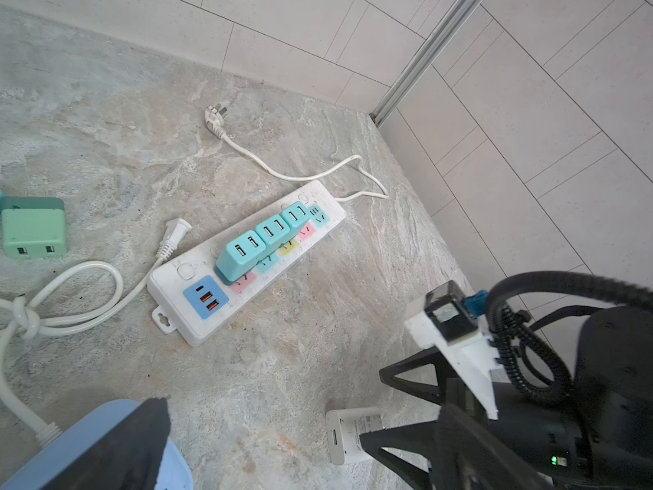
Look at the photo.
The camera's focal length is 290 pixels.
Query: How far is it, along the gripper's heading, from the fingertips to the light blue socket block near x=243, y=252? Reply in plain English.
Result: The axial distance from the jaws to the light blue socket block near x=243, y=252 is 7 inches.
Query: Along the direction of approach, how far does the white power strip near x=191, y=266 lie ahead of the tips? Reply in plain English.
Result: The gripper's remaining advance to be level with the white power strip near x=191, y=266 is 7 inches.
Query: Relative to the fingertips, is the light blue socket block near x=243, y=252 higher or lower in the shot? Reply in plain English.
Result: The light blue socket block near x=243, y=252 is higher in the shot.
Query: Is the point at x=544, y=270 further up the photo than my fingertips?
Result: Yes.
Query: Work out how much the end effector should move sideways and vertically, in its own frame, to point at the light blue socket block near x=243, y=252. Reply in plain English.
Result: In the gripper's own frame, pointing the fingers straight at the light blue socket block near x=243, y=252 calls for a shift of 2 inches to the left and 2 inches down.
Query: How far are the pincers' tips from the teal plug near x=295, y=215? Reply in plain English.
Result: Measured from the fingertips, the teal plug near x=295, y=215 is 10 inches away.
